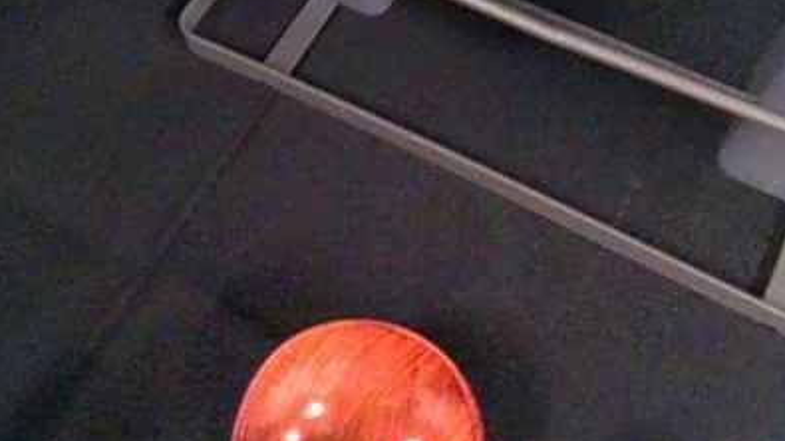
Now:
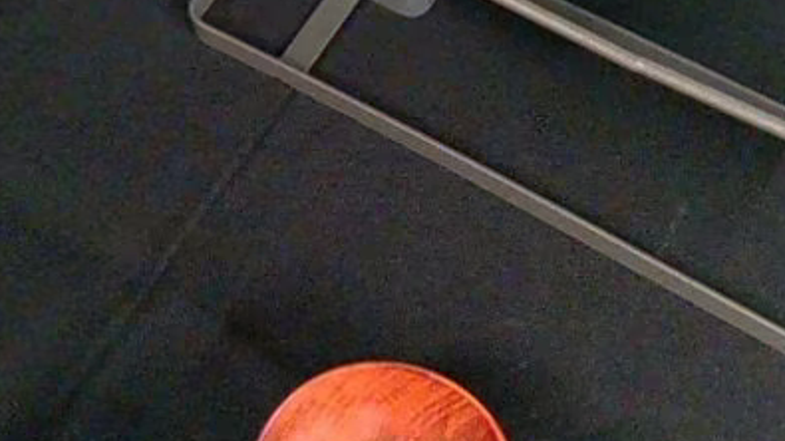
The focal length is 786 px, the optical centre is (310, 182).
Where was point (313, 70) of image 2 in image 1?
[293, 72]
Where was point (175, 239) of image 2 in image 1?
[171, 227]
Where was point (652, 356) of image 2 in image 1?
[610, 315]
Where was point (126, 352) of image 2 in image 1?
[128, 329]
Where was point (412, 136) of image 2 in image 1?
[382, 125]
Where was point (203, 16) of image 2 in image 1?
[193, 29]
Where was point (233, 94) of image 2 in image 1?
[221, 96]
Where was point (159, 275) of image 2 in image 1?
[157, 259]
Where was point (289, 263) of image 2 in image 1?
[274, 244]
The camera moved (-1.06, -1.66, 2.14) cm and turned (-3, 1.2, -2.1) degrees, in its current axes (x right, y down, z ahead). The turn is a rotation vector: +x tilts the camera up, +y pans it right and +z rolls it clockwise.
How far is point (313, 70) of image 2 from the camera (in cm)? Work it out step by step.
Match in image 1: (293, 72)
Lens distortion: small
Without the rotation = (293, 72) rotated by (3, -1.2, 2.1) degrees = (281, 29)
Disparity in y = 29 - 70 = -41 px
Pixels from centre = 29 - 182 = -153 px
Depth = (focal length · move down - pixels from centre · move ahead) / disparity = (786 · (-1.66) - (-153) · 2.14) / (-41) = (-1304.76 - (-327.42)) / (-41) = -977.34 / (-41) = 23.8 cm
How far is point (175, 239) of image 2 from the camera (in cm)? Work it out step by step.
Match in image 1: (171, 227)
Lens distortion: small
Without the rotation = (171, 227) rotated by (3, -1.2, 2.1) degrees = (153, 180)
Disparity in y = 180 - 239 = -59 px
Pixels from centre = 180 - 182 = -2 px
Depth = (focal length · move down - pixels from centre · move ahead) / disparity = (786 · (-1.66) - (-2) · 2.14) / (-59) = (-1304.76 - (-4.28)) / (-59) = -1300.48 / (-59) = 22.0 cm
